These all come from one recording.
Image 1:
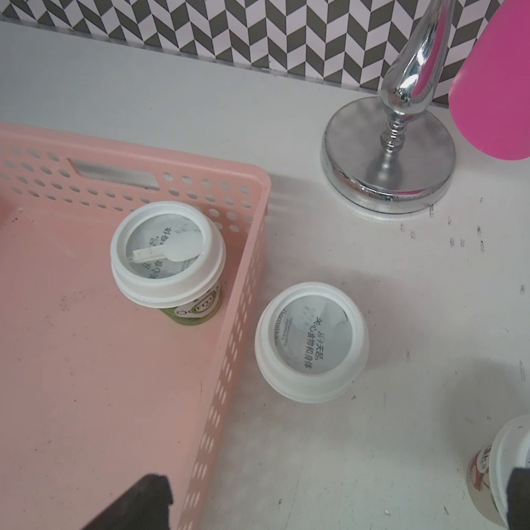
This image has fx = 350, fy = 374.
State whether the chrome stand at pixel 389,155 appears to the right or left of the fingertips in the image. right
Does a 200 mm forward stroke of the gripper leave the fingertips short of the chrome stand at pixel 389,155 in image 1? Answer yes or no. yes
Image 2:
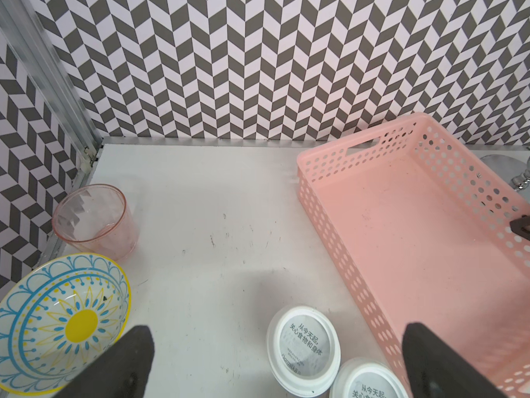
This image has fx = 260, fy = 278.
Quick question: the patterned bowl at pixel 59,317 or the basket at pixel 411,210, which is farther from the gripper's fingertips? the basket
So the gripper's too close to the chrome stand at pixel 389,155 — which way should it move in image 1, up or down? down
